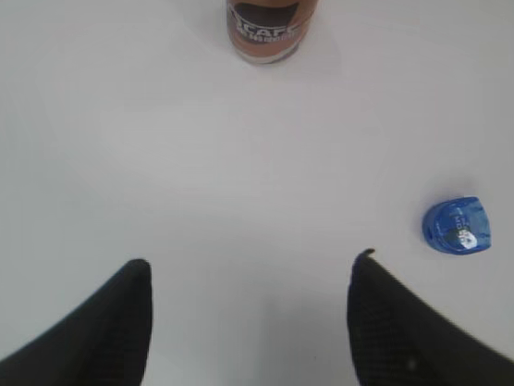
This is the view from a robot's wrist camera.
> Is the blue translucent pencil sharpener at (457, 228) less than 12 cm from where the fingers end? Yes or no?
no
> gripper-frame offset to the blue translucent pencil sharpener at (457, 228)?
right 13.8 cm / down 7.1 cm / forward 16.8 cm
